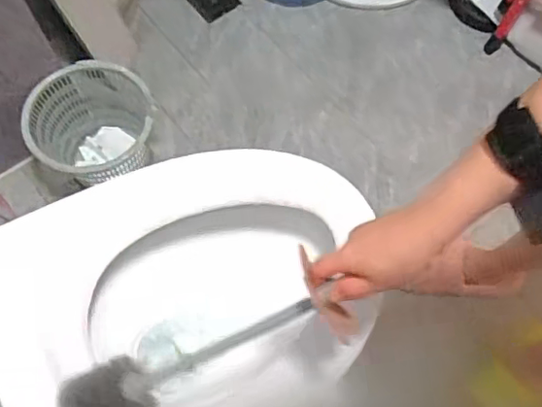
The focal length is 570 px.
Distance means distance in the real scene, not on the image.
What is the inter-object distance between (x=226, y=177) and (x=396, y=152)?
583mm

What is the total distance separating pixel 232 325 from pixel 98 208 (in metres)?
0.310

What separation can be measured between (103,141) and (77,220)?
519mm

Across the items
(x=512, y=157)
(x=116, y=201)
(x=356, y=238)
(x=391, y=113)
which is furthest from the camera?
(x=391, y=113)

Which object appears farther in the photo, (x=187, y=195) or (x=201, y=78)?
(x=201, y=78)

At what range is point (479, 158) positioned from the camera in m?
0.414

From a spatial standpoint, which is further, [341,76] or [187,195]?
[341,76]

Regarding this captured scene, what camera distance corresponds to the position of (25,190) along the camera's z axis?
3.985ft

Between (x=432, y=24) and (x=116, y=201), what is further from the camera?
(x=432, y=24)

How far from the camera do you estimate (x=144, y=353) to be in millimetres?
874

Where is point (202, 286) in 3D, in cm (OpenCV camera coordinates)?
(-10.4, 12.6, 88.3)

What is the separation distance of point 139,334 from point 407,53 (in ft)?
2.956

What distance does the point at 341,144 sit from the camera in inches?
48.92

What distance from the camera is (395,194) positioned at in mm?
1131

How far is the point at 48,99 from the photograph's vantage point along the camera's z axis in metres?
1.094

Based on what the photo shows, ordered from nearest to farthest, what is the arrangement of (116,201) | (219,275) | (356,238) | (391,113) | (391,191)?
(356,238) < (116,201) < (219,275) < (391,191) < (391,113)

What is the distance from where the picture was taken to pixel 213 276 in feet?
2.895

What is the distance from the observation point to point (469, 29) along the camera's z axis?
1.349m

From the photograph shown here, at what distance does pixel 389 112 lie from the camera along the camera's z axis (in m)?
1.272

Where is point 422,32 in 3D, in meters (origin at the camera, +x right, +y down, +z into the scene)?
(0.364, -0.412, 1.363)

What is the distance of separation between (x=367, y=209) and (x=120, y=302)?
37.8cm

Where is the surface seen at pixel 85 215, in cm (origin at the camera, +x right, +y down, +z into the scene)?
(-22.9, 1.5, 73.1)

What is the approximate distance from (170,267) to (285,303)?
0.200 m
